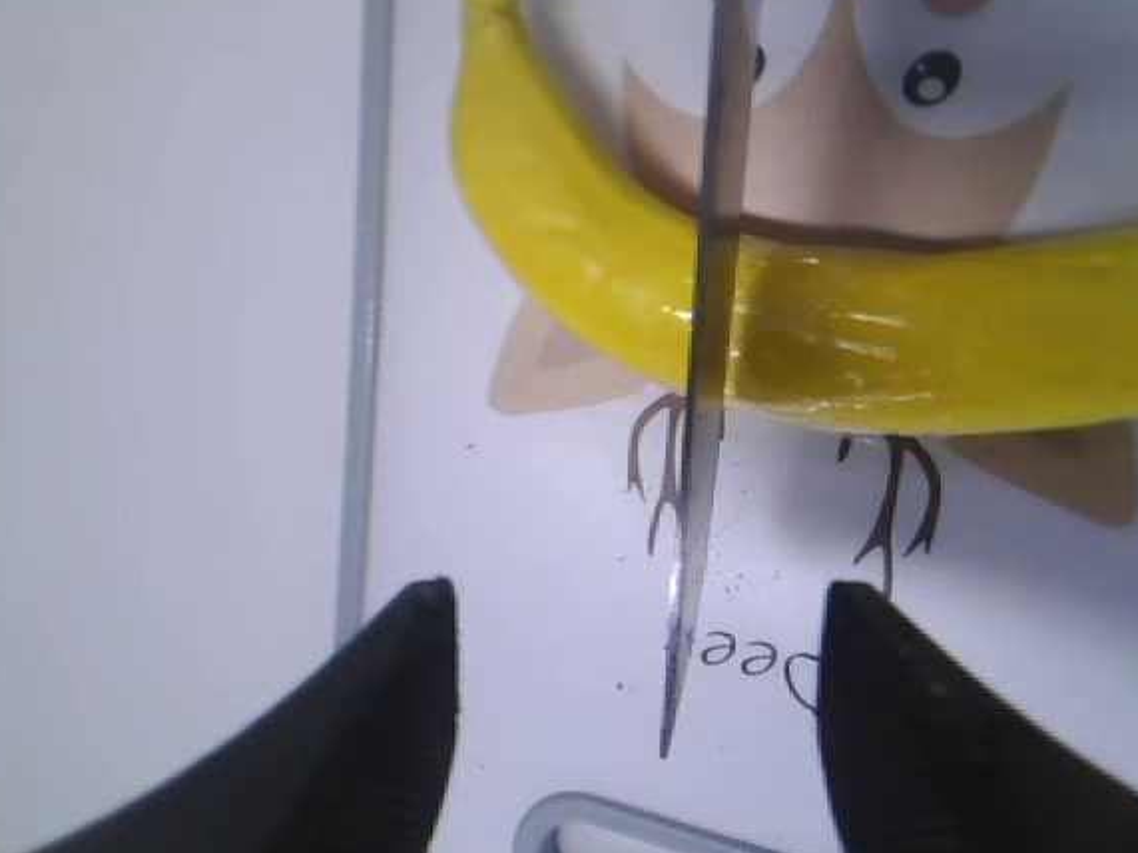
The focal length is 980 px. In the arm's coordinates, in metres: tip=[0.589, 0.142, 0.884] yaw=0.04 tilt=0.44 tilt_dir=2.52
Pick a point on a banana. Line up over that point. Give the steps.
Banana: at (1115, 325)
Spot straight below the gripper: (794, 502)
Gap right in the image ≈ 0.059 m
Gap up in the image ≈ 0.041 m
Image right, in the arm's axes = (cos(yaw), sin(yaw)) = (cos(0.04), sin(0.04)) = (0.999, 0.040)
Image up, in the arm's axes = (-sin(yaw), cos(yaw)) = (-0.040, 0.999)
Move = gap right × image right + gap up × image up = 0.059 × (0.999, 0.040) + 0.041 × (-0.040, 0.999) = (0.057, 0.043) m
Goal = tip + move = (0.589, 0.142) + (0.057, 0.043) = (0.646, 0.185) m
Length of the move = √(0.057² + 0.043²) = 0.071 m
Lined up to begin with (within 0.02 m)? 0.071 ≥ 0.02, so no
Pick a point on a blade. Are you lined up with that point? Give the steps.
Blade: at (728, 106)
Spot straight below the gripper: (794, 502)
Gap right in the image ≈ -0.015 m
Gap up in the image ≈ 0.086 m
Image right, in the arm's axes = (cos(yaw), sin(yaw)) = (cos(0.04), sin(0.04)) = (0.999, 0.040)
Image up, in the arm's axes = (-sin(yaw), cos(yaw)) = (-0.040, 0.999)
Move = gap right × image right + gap up × image up = -0.015 × (0.999, 0.040) + 0.086 × (-0.040, 0.999) = (-0.018, 0.085) m
Goal = tip + move = (0.589, 0.142) + (-0.018, 0.085) = (0.571, 0.227) m
Length of the move = √((-0.018)² + 0.085²) = 0.087 m
Lined up (within 0.02 m)? 0.087 ≥ 0.02, so no
